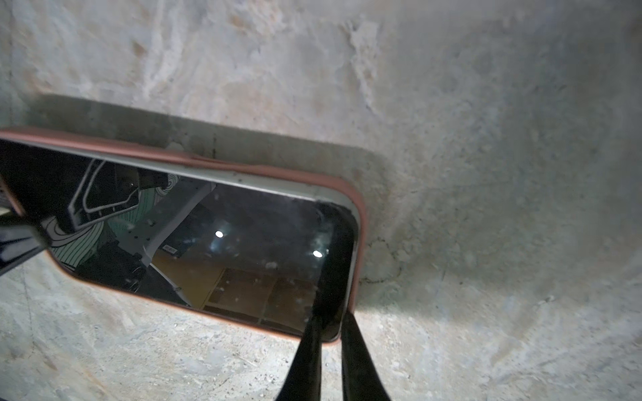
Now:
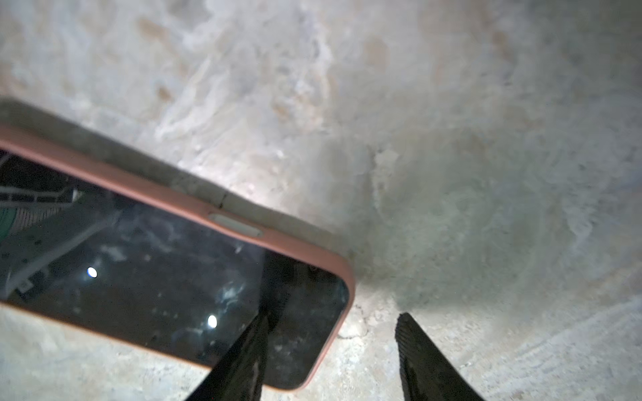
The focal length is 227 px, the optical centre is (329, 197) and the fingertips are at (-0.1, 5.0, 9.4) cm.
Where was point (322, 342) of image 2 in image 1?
[342, 289]
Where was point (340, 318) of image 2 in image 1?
[354, 258]
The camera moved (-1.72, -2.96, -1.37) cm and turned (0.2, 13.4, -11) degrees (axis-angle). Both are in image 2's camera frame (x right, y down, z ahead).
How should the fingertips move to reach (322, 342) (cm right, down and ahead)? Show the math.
Match in image 1: (342, 289)
Lens distortion: small
With the camera's turn undone = (342, 289) rotated by (-0.2, -13.4, 11) degrees = (270, 288)
Shift in y = 288 - 342 = -54 px
Pixels from centre = 288 - 197 = 91 px
Depth = (focal length · move down - pixels from centre · move ahead) / shift = (227 · (-2.96) - 91 · (-1.37)) / (-54) = (-671.92 - (-124.67)) / (-54) = -547.25 / (-54) = 10.1 cm
Right of the camera ≈ -0.3 cm
Down from the camera ≈ 6.1 cm
Offset = (right, down, depth) - fingertips = (-0.3, 6.1, 10.1) - (-0.1, 5.0, 9.4) = (-0.2, 1.1, 0.7) cm
If I closed now, would that point be between the fingertips? maybe
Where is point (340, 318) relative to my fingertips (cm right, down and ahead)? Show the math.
Match in image 1: (354, 258)
Lens distortion: small
With the camera's turn undone = (354, 258) rotated by (-0.2, -13.4, 11) degrees = (289, 258)
Shift in y = 258 - 318 = -60 px
Pixels from centre = 258 - 197 = 61 px
Depth = (focal length · move down - pixels from centre · move ahead) / shift = (227 · (-2.96) - 61 · (-1.37)) / (-60) = (-671.92 - (-83.57)) / (-60) = -588.35 / (-60) = 9.8 cm
Right of the camera ≈ 0.4 cm
Down from the camera ≈ 4.9 cm
Offset = (right, down, depth) - fingertips = (0.4, 4.9, 9.8) - (-0.1, 5.0, 9.4) = (0.5, -0.1, 0.4) cm
If I closed now, would that point be between the fingertips? yes
